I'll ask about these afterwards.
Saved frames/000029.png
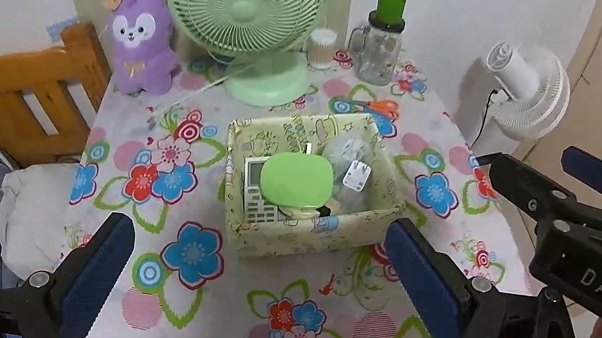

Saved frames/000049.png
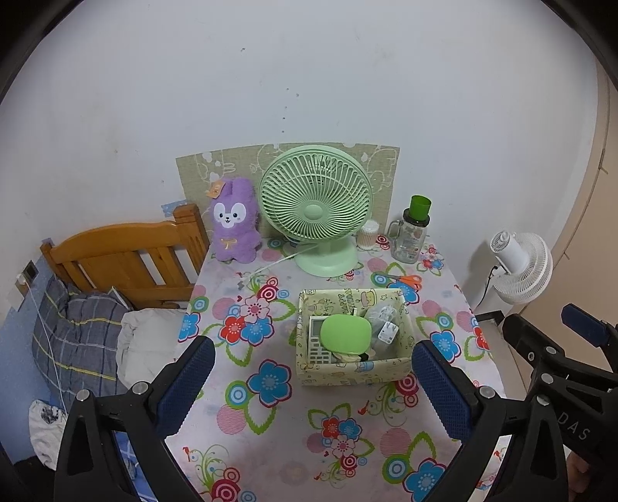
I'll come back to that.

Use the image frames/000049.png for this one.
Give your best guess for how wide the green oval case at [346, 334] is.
Edge to edge, the green oval case at [346, 334] spans 9.4 cm.
